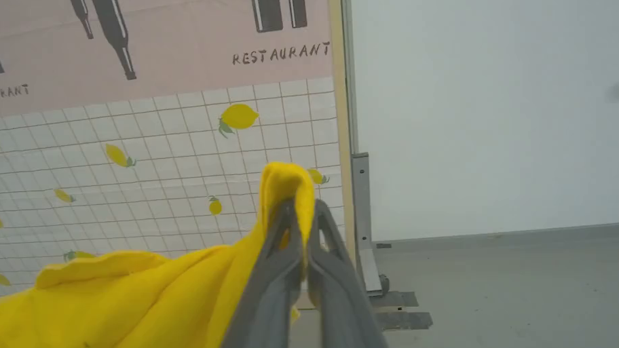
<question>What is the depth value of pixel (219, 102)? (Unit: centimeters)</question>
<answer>63.1 cm</answer>
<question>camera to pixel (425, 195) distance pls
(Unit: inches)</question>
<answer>36.9 in</answer>
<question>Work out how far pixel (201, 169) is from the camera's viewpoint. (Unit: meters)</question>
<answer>0.701 m</answer>
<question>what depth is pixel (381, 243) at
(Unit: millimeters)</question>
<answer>1032 mm</answer>
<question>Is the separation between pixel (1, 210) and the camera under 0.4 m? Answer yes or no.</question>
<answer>No</answer>
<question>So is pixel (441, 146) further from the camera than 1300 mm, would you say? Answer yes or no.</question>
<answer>No</answer>
